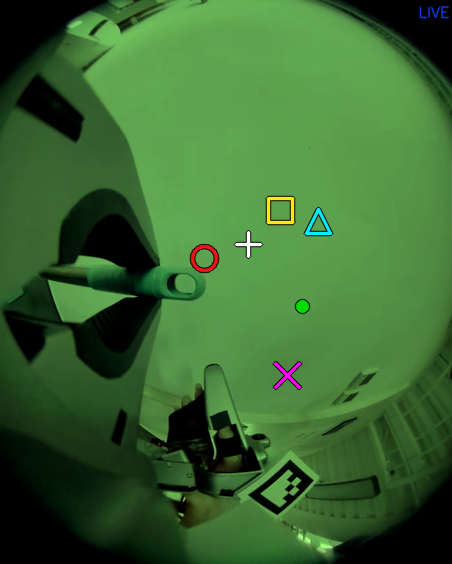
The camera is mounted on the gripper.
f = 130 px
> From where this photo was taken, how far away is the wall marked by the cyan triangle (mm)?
178 mm
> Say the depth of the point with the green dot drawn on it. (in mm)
228 mm
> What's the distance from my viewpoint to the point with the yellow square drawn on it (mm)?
182 mm
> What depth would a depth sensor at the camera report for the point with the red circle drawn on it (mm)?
221 mm
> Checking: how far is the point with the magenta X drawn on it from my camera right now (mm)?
299 mm
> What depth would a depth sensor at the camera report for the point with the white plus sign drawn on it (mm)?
205 mm
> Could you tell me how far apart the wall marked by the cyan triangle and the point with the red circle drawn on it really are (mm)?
199 mm
